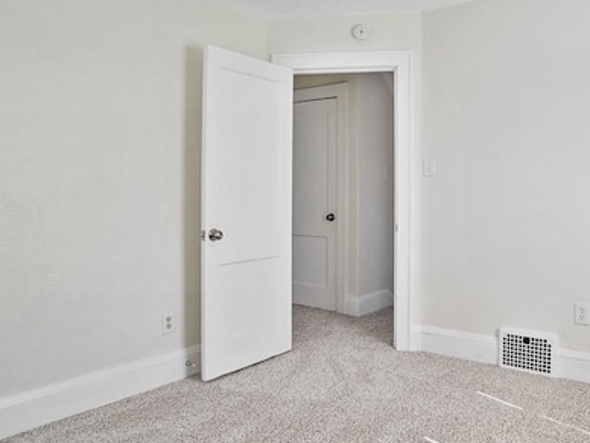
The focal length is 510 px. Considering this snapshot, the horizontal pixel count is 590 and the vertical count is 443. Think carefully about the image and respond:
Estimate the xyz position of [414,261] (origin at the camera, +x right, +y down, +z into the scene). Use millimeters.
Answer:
(836, 273, 3514)

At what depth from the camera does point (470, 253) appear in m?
3.27

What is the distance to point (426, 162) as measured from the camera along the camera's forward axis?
3.43 m

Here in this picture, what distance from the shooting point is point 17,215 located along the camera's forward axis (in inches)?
98.1

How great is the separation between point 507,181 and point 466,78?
74 centimetres

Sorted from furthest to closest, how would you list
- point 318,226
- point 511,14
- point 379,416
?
point 318,226
point 511,14
point 379,416

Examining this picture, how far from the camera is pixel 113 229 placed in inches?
112

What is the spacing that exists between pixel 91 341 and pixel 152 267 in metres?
0.49

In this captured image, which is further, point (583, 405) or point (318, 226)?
point (318, 226)

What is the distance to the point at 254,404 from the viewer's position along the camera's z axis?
2.73 metres

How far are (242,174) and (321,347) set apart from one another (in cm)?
134

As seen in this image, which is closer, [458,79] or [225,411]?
[225,411]

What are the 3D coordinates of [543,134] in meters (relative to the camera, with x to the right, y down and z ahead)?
(1.49, -0.52, 2.90)

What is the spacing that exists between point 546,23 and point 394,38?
1007 millimetres

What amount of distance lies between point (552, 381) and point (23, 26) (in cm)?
328

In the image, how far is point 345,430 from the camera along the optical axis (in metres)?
2.37

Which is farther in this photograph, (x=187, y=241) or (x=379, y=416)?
(x=187, y=241)

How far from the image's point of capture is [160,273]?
3098mm

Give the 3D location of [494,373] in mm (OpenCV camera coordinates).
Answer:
(1198, 907, 3007)

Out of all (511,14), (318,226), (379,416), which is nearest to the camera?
(379,416)

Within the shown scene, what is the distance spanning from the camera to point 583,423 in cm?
230

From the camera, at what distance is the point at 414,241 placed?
138 inches

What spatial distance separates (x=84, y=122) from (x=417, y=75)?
2.09m
